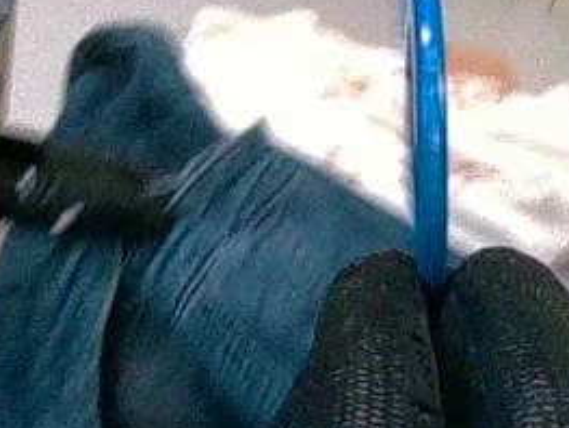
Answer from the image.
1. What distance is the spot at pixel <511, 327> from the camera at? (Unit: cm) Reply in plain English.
About 7.4 cm.
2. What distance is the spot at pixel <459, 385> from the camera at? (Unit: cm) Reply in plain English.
About 7.2 cm.
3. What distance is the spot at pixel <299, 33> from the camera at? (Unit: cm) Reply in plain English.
About 76.3 cm.
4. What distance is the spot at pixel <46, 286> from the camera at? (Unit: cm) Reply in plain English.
About 31.9 cm.
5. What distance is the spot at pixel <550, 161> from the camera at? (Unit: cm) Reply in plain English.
About 57.3 cm.
